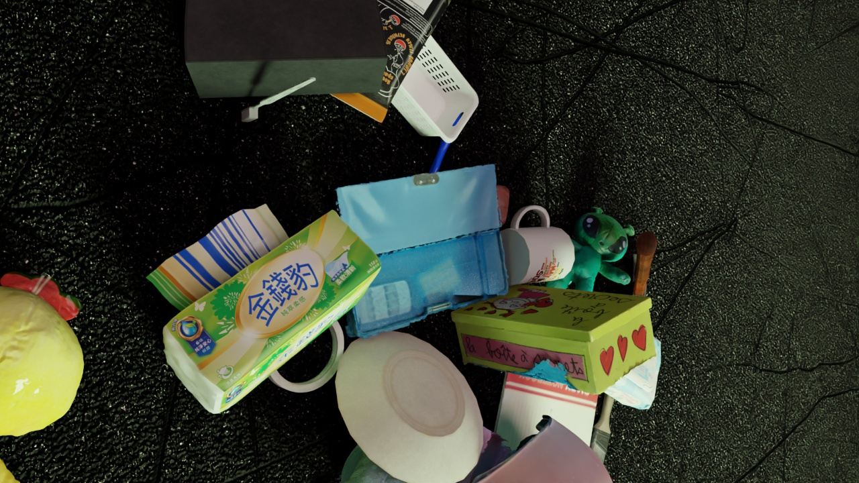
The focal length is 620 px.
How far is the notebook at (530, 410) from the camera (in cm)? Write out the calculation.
Opposite edges: (497, 411), (595, 411)
Real size across the line of sight ≈ 14.3 cm
Size in pixels = 595 − 497 = 98 px
Distance = focal length × real size ÷ size in pixels = 620 × 14.3 ÷ 98 = 90.5 cm
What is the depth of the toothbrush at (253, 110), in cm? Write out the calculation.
Opposite edges: (241, 117), (316, 79)
Real size across the line of sight ≈ 7.5 cm
Size in pixels = √((316 − 241)² + (117 − 79)²) = 84 px
Distance = focal length × real size ÷ size in pixels = 620 × 7.5 ÷ 84 = 55.4 cm
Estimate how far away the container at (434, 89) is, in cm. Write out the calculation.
Opposite edges: (430, 36), (450, 143)
Real size across the line of sight ≈ 13.0 cm
Size in pixels = √((450 − 430)² + (143 − 36)²) = 109 px
Distance = focal length × real size ÷ size in pixels = 620 × 13.0 ÷ 109 = 73.9 cm
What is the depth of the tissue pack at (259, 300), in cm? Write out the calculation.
Opposite edges: (186, 387), (380, 260)
Real size across the line of sight ≈ 21.9 cm
Size in pixels = √((380 − 186)² + (387 − 260)²) = 232 px
Distance = focal length × real size ÷ size in pixels = 620 × 21.9 ÷ 232 = 58.5 cm
